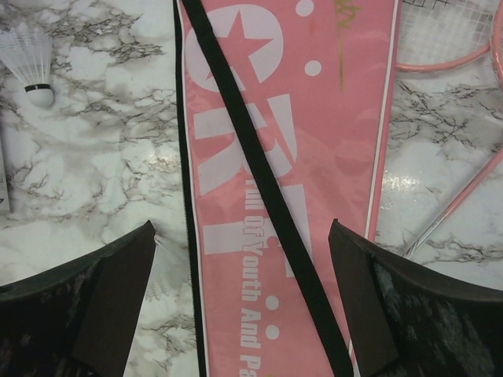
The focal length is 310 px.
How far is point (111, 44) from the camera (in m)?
0.367
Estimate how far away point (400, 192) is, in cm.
30.3
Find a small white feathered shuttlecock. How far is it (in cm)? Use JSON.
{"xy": [25, 47], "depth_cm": 38.1}
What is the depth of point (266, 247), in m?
0.282
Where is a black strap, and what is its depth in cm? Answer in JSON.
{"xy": [308, 279], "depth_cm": 26.5}
